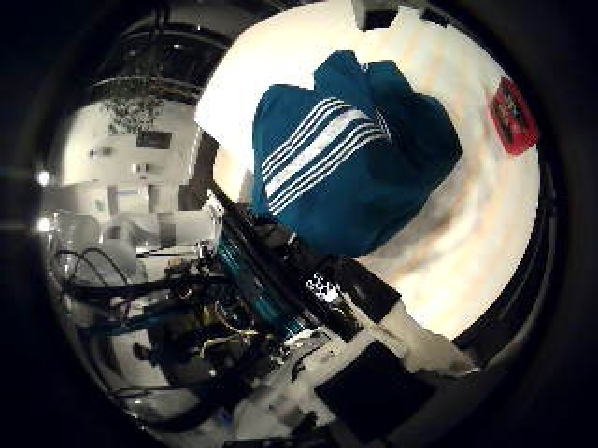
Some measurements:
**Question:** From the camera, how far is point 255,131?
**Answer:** 7.3 in

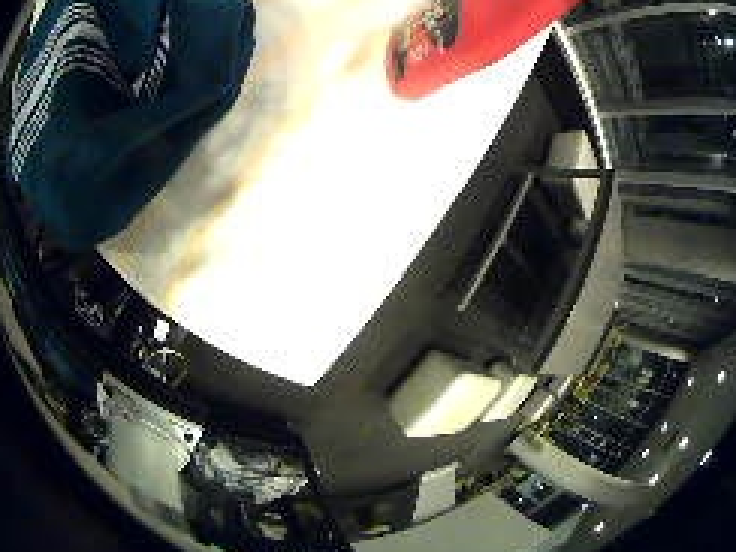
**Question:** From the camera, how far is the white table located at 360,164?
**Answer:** 8.4 in

